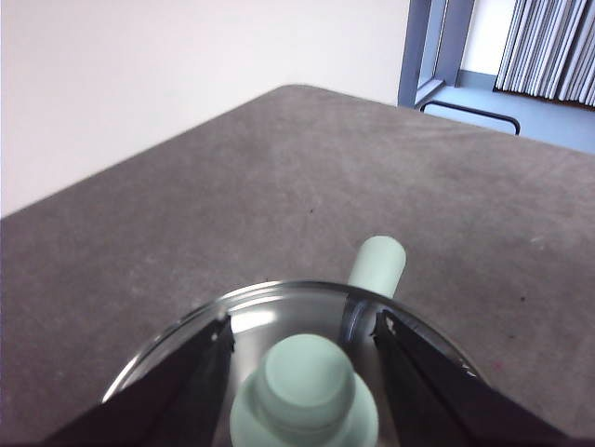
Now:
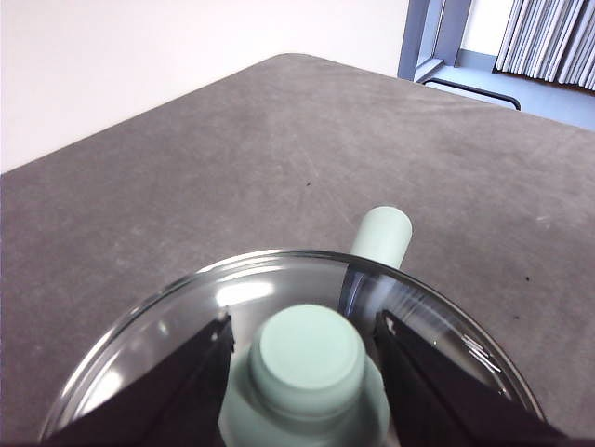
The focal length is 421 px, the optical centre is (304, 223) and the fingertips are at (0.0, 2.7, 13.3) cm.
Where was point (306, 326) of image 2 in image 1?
[303, 353]
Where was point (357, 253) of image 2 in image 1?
[354, 283]
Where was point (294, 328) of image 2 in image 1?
[293, 354]
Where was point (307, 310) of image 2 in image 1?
[305, 339]
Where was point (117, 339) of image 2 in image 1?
[142, 366]
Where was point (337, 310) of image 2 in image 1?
[335, 337]
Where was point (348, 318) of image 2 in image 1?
[345, 343]
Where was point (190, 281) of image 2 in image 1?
[202, 312]
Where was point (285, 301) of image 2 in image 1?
[289, 328]
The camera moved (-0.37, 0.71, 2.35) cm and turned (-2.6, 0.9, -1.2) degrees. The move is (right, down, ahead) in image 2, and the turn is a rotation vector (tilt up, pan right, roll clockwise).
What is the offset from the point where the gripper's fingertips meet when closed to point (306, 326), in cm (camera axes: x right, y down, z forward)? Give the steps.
In image 1: (303, 353)
Lens distortion: small
Corrected for the turn = (303, 353) rotated by (2.6, -0.9, 1.2) degrees = (294, 332)
Parallax in x = 294 − 306 = -12 px
Pixels from centre = 294 − 304 = -10 px
Depth = (focal length × move right − pixels from centre × move ahead) ÷ parallax = (421 × (-0.37) − (-10) × 2.35) ÷ (-12) = (-155.77 − (-23.5)) ÷ (-12) = -132.27 ÷ (-12) = 11.0 cm
Right of the camera = (x − centre x) × depth ÷ focal length = (306 − 304) × 11.0 ÷ 421 = 0.1 cm
Down from the camera = (y − centre y) × depth ÷ focal length = (326 − 223) × 11.0 ÷ 421 = 2.7 cm
From the fingertips = (right, down, depth) − fingertips = (0.1, 2.7, 11.0) − (0.0, 2.7, 13.3) = (0.1, 0.0, -2.3) cm
Between the fingers? yes
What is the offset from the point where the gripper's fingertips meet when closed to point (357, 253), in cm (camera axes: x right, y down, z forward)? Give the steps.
In image 1: (354, 283)
Lens distortion: small
Corrected for the turn = (354, 283) rotated by (2.6, -0.9, 1.2) degrees = (346, 264)
Parallax in x = 346 − 357 = -11 px
Pixels from centre = 346 − 304 = 42 px
Depth = (focal length × move right − pixels from centre × move ahead) ÷ parallax = (421 × (-0.37) − 42 × 2.35) ÷ (-11) = (-155.77 − 98.7) ÷ (-11) = -254.47 ÷ (-11) = 23.1 cm
Right of the camera = (x − centre x) × depth ÷ focal length = (357 − 304) × 23.1 ÷ 421 = 2.9 cm
Down from the camera = (y − centre y) × depth ÷ focal length = (253 − 223) × 23.1 ÷ 421 = 1.6 cm
From the fingertips = (right, down, depth) − fingertips = (2.9, 1.6, 23.1) − (0.0, 2.7, 13.3) = (2.9, -1.1, 9.8) cm
Between the fingers? no
